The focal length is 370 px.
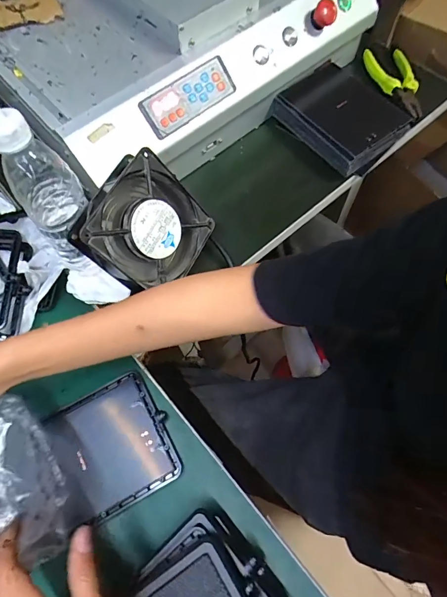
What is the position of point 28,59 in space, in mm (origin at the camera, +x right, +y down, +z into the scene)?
(-226, -277, 427)

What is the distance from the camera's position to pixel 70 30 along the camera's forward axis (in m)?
0.444

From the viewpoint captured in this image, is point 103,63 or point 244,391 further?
point 244,391

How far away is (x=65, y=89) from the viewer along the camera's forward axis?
0.406 m

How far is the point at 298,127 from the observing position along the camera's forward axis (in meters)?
0.493

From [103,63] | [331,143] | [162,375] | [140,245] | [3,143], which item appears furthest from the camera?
[162,375]

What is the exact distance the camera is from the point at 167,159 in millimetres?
433

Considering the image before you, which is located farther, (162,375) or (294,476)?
(162,375)

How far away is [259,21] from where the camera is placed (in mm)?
427

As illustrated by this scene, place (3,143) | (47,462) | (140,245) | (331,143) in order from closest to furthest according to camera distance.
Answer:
(3,143), (47,462), (140,245), (331,143)

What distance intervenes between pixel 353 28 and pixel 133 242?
405mm

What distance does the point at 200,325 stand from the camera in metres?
0.336

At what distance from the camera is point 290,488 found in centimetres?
45.5

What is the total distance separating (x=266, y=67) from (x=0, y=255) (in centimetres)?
39.7

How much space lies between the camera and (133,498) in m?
0.358

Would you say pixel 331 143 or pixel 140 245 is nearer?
pixel 140 245

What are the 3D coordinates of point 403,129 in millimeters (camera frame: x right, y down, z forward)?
(228, -214, 467)

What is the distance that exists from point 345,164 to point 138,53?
27.6 cm

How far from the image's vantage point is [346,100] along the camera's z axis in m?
0.480

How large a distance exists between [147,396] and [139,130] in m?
0.288

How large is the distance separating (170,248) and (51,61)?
0.262m

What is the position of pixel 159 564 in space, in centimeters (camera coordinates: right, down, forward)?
(-5.2, 21.5, 29.8)

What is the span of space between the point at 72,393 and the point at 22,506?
112mm
